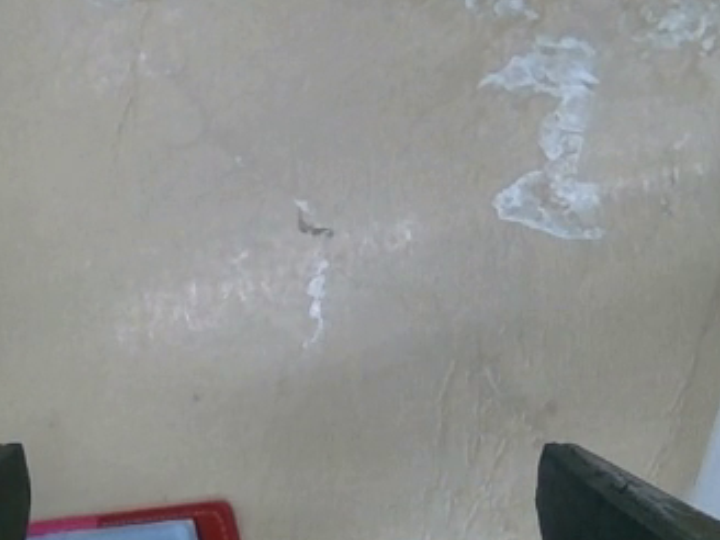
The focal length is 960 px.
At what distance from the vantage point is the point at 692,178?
27.2 cm

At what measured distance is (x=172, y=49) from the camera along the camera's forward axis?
1.083 feet

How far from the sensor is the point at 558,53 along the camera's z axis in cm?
28.3

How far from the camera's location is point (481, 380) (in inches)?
11.78

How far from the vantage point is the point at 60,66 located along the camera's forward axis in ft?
1.142

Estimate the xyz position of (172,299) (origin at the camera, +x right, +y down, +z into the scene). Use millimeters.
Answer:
(-68, 11, 338)

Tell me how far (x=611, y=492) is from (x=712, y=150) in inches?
6.93

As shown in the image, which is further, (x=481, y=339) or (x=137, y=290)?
(x=137, y=290)

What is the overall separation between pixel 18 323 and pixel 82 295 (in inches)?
1.34

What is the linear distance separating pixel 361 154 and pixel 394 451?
97mm

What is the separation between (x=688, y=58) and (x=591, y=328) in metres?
0.080

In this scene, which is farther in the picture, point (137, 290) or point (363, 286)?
point (137, 290)

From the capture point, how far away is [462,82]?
29.4cm

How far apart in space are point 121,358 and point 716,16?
0.226 m

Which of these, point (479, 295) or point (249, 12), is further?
point (249, 12)

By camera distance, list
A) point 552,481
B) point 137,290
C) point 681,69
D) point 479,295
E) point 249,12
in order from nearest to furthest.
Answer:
point 552,481 < point 681,69 < point 479,295 < point 249,12 < point 137,290

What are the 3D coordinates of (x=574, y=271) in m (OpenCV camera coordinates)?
(0.062, 0.001, 0.286)

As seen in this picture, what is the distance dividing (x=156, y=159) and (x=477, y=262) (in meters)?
0.120

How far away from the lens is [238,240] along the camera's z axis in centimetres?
32.7

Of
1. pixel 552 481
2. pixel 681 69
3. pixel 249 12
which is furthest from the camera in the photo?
pixel 249 12

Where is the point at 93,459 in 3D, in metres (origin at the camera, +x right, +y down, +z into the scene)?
(-0.103, 0.073, 0.357)

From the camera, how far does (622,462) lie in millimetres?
286

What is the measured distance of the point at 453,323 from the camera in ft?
0.988
